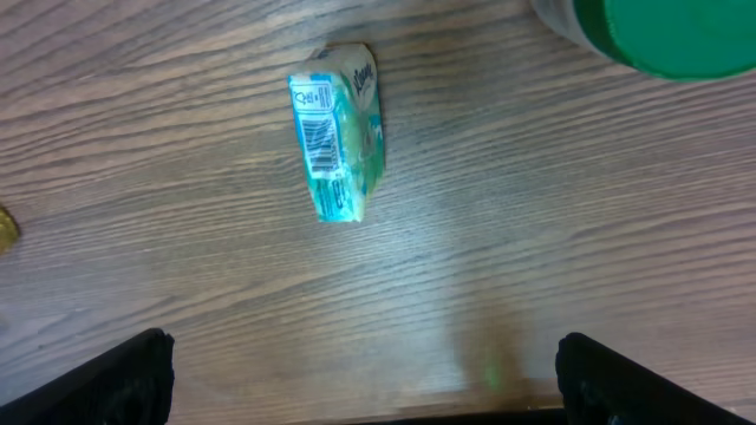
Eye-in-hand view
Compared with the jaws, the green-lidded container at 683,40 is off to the right.
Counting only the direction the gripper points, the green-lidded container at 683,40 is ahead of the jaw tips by 0.044 m.
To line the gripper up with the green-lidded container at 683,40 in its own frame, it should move 0.085 m right and 0.070 m up.
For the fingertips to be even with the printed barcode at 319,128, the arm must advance 0.088 m.
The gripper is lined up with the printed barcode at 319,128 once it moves 0.024 m left and 0.036 m up.
